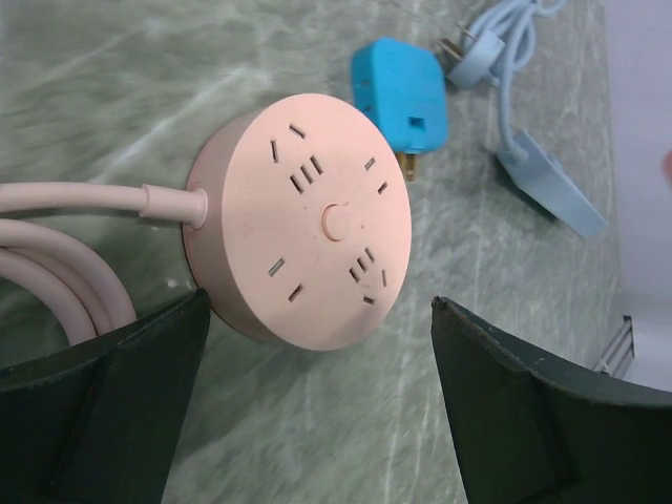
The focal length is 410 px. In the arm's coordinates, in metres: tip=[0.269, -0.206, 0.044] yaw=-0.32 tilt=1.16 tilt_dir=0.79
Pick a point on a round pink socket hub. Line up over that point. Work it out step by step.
Round pink socket hub: pixel (299, 251)
Where the gripper would land: (311, 303)
Offset right in the image ≈ -0.007 m
Offset up in the image ≈ 0.018 m
Image right, in the arm's axes = (cos(yaw), sin(yaw)) = (cos(-0.32), sin(-0.32)) = (0.949, -0.315)
Image up, in the arm's axes = (-sin(yaw), cos(yaw)) = (0.315, 0.949)
Move = offset right × image right + offset up × image up = -0.007 × (0.949, -0.315) + 0.018 × (0.315, 0.949) = (-0.001, 0.019) m
New position = tip + move = (0.269, -0.206) + (-0.001, 0.019) = (0.268, -0.187) m
Distance to move = √((-0.001)² + 0.019²) = 0.019 m
Lined up to begin with (within 0.02 m)? 0.019 < 0.02, so yes
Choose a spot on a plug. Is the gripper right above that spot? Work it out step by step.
Plug: pixel (536, 172)
Where the gripper would land: (311, 303)
Offset right in the image ≈ 0.213 m
Offset up in the image ≈ 0.092 m
Image right, in the arm's axes = (cos(yaw), sin(yaw)) = (cos(-0.32), sin(-0.32)) = (0.949, -0.315)
Image up, in the arm's axes = (-sin(yaw), cos(yaw)) = (0.315, 0.949)
Move = offset right × image right + offset up × image up = 0.213 × (0.949, -0.315) + 0.092 × (0.315, 0.949) = (0.231, 0.020) m
New position = tip + move = (0.269, -0.206) + (0.231, 0.020) = (0.500, -0.186) m
Distance to move = √(0.231² + 0.020²) = 0.232 m
Lined up (within 0.02 m)? 0.232 ≥ 0.02, so no
